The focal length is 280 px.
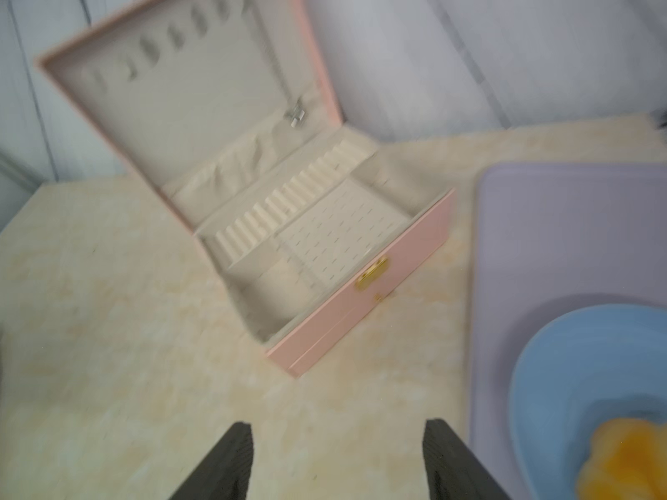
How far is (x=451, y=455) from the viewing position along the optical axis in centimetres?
7.2

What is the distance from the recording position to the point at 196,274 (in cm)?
38.4

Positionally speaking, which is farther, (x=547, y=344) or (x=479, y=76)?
(x=479, y=76)

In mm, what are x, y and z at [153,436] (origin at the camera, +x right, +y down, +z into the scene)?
(-185, 178, 280)

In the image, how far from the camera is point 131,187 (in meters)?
0.542

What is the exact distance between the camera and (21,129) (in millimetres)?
534

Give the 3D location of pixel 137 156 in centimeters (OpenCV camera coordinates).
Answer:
(-18.7, -8.2, 27.4)

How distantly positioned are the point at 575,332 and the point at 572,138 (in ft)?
0.869

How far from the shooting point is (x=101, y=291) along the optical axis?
409 millimetres

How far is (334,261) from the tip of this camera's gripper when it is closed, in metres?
0.170

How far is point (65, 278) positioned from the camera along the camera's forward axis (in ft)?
1.447

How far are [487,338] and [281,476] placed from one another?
0.717ft

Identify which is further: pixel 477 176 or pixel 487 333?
pixel 477 176

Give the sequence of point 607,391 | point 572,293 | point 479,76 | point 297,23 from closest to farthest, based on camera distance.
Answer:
1. point 607,391
2. point 572,293
3. point 297,23
4. point 479,76

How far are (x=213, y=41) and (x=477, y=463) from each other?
0.351m

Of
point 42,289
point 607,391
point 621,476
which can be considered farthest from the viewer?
point 42,289

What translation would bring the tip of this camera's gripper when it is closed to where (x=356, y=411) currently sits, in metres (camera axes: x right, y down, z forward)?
(0.019, 0.083, 0.158)

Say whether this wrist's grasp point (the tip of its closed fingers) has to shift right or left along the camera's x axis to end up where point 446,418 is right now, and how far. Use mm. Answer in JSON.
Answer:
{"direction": "right", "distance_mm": 95}

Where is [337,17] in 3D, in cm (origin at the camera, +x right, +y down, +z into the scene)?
(0.6, -26.3, 35.7)

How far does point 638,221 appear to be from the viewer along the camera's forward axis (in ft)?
0.921

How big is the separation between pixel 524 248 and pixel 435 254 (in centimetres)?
8.8

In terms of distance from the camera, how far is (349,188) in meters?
0.305

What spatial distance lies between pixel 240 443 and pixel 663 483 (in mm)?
251

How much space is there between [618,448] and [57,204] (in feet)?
2.821

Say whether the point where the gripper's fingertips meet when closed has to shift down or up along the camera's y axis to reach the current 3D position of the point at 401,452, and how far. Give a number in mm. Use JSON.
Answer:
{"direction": "down", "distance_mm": 103}

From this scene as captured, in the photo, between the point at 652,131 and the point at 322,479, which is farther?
the point at 652,131

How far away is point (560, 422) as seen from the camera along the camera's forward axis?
20.8 centimetres
